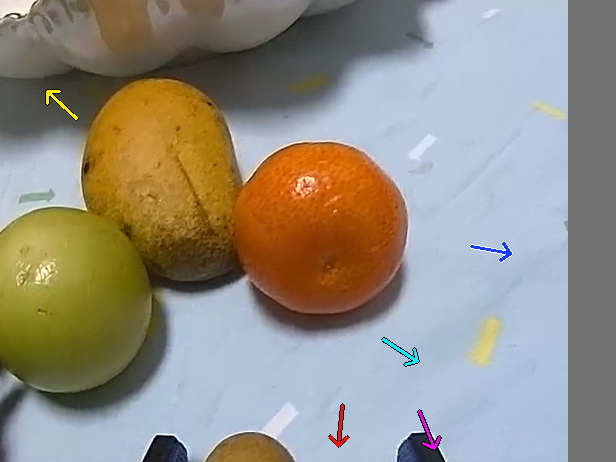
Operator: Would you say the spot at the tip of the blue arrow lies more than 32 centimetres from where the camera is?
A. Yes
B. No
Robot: B. No
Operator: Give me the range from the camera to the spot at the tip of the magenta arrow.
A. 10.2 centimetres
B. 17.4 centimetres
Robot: A. 10.2 centimetres
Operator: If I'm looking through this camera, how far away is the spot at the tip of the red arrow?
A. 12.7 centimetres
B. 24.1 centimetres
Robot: A. 12.7 centimetres
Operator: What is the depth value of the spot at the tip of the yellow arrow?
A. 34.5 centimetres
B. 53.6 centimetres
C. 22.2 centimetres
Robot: C. 22.2 centimetres
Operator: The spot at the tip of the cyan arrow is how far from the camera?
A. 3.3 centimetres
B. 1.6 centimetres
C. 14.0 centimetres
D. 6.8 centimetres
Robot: C. 14.0 centimetres
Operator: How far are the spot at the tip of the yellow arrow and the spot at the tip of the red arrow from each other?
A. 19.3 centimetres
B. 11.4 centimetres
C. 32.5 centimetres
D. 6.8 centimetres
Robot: A. 19.3 centimetres
